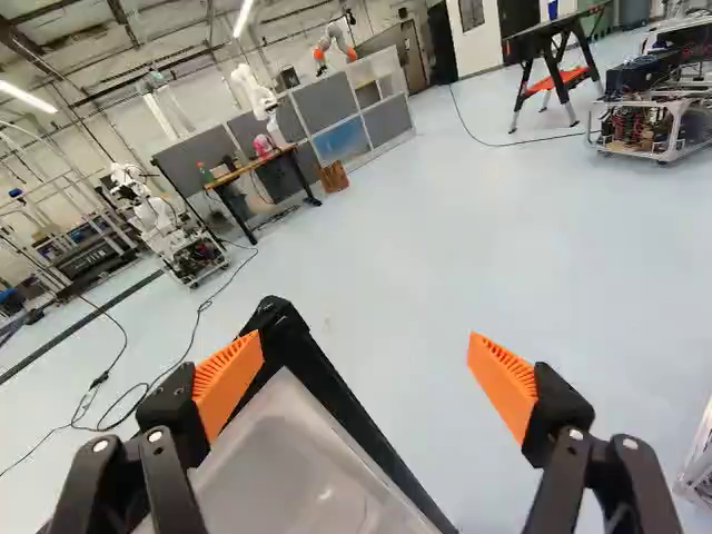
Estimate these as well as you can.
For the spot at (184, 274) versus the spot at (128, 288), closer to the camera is the spot at (184, 274).
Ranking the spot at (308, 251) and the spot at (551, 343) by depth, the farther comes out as the spot at (308, 251).
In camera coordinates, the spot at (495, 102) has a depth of 4.2 m.
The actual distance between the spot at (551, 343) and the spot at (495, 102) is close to 4.6 m.
